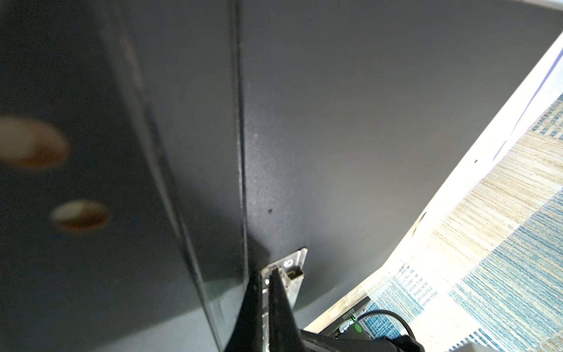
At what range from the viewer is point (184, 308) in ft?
0.28

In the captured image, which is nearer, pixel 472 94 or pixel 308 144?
pixel 308 144

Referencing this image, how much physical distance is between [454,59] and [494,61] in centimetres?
5.1

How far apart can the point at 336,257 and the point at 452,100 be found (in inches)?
4.85

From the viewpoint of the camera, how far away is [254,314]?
0.228 ft

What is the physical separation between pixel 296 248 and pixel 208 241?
0.187 ft

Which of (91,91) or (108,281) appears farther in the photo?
(108,281)

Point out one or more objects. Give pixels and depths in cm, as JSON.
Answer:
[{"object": "clip", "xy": [294, 265], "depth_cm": 12.2}]

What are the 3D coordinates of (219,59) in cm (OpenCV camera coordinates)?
(-1.1, -2.2, 4.1)

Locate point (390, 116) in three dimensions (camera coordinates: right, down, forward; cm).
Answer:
(5.0, -2.2, 8.3)

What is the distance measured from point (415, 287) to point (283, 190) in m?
0.76

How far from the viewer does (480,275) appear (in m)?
0.49

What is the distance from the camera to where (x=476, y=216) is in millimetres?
497

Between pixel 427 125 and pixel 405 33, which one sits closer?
pixel 405 33

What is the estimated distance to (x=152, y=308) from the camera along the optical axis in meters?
0.07

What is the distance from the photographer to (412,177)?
143 mm

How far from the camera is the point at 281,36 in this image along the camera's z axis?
44 millimetres

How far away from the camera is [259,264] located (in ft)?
0.33
